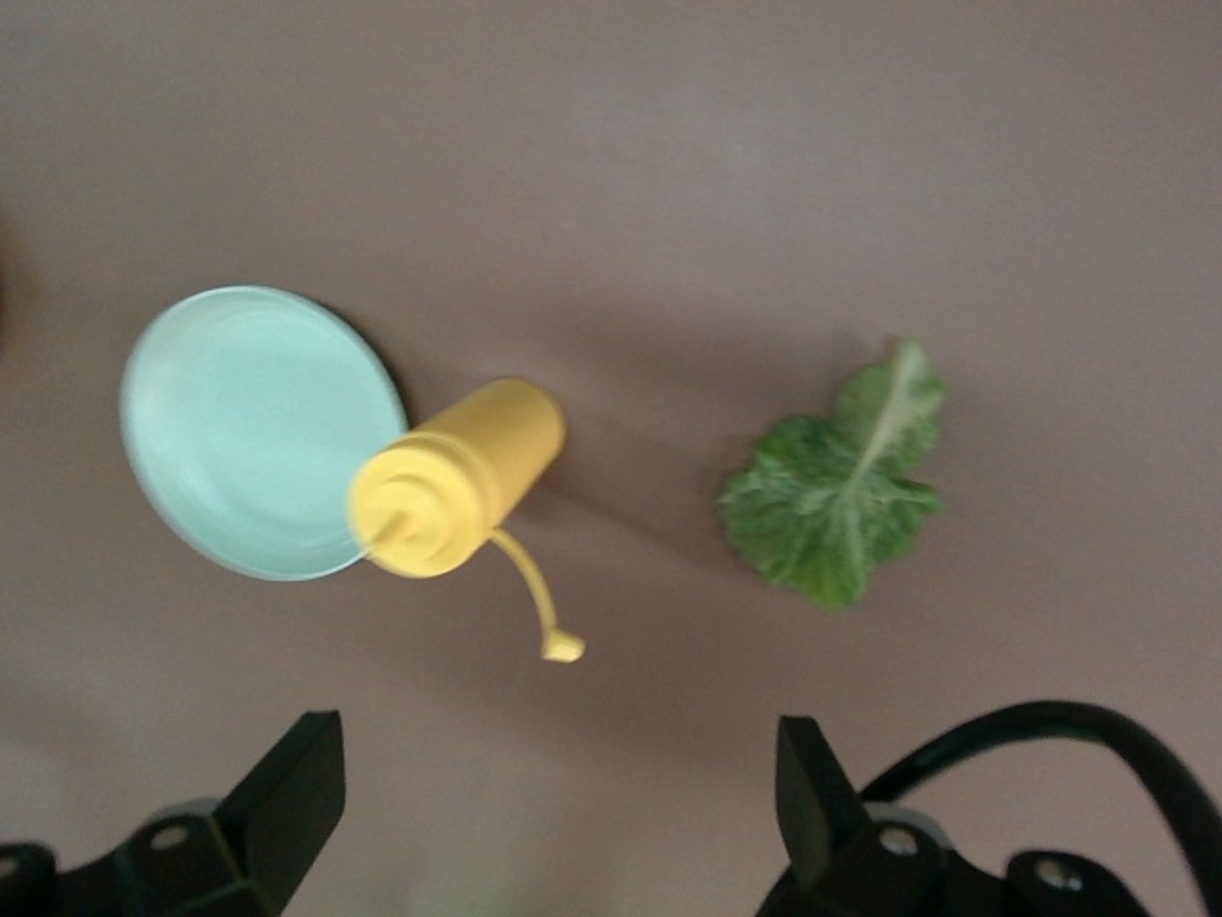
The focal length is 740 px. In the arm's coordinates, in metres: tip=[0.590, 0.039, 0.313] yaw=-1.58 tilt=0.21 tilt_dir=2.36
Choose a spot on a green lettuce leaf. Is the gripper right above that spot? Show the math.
Green lettuce leaf: pixel (825, 505)
Where the gripper would land: (668, 424)
Offset right in the image ≈ 0.097 m
Offset up in the image ≈ -0.044 m
Image right, in the arm's axes = (cos(yaw), sin(yaw)) = (cos(-1.58), sin(-1.58)) = (-0.009, -1.000)
Image up, in the arm's axes = (-sin(yaw), cos(yaw)) = (1.000, -0.009)
Move = offset right × image right + offset up × image up = 0.097 × (-0.009, -1.000) + (-0.044) × (1.000, -0.009) = (-0.045, -0.097) m
Target = tip + move = (0.590, 0.039) + (-0.045, -0.097) = (0.545, -0.058) m
Distance to move = √((-0.045)² + (-0.097)²) = 0.107 m
Lined up (within 0.02 m)? 0.107 ≥ 0.02, so no
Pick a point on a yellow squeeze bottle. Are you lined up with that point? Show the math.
Yellow squeeze bottle: pixel (434, 495)
Where the gripper would land: (668, 424)
Offset right in the image ≈ -0.088 m
Offset up in the image ≈ 0.004 m
Image right, in the arm's axes = (cos(yaw), sin(yaw)) = (cos(-1.58), sin(-1.58)) = (-0.009, -1.000)
Image up, in the arm's axes = (-sin(yaw), cos(yaw)) = (1.000, -0.009)
Move = offset right × image right + offset up × image up = -0.088 × (-0.009, -1.000) + 0.004 × (1.000, -0.009) = (0.005, 0.088) m
Target = tip + move = (0.590, 0.039) + (0.005, 0.088) = (0.595, 0.127) m
Distance to move = √(0.005² + 0.088²) = 0.088 m
Lined up (within 0.02 m)? 0.088 ≥ 0.02, so no
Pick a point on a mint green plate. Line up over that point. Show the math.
Mint green plate: pixel (256, 405)
Where the gripper would land: (668, 424)
Offset right in the image ≈ -0.279 m
Offset up in the image ≈ 0.007 m
Image right, in the arm's axes = (cos(yaw), sin(yaw)) = (cos(-1.58), sin(-1.58)) = (-0.009, -1.000)
Image up, in the arm's axes = (-sin(yaw), cos(yaw)) = (1.000, -0.009)
Move = offset right × image right + offset up × image up = -0.279 × (-0.009, -1.000) + 0.007 × (1.000, -0.009) = (0.010, 0.279) m
Target = tip + move = (0.590, 0.039) + (0.010, 0.279) = (0.600, 0.318) m
Distance to move = √(0.010² + 0.279²) = 0.279 m
Lined up to begin with (within 0.02 m)? 0.279 ≥ 0.02, so no
